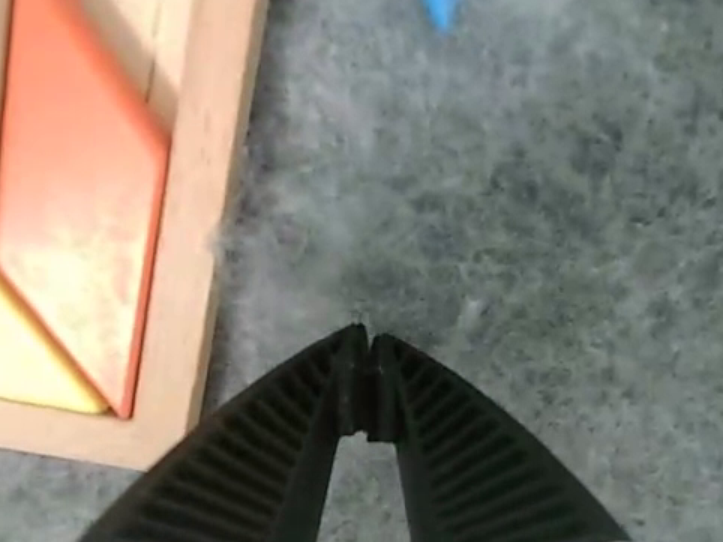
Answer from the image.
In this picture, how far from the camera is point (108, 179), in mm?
Close to 113 millimeters.

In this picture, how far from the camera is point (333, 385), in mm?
Close to 109 millimeters.

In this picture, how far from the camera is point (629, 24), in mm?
Close to 111 millimeters.

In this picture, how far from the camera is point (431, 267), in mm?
Close to 124 millimeters.

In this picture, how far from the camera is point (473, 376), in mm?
Close to 130 millimeters.

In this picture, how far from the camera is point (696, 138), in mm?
Close to 116 millimeters.

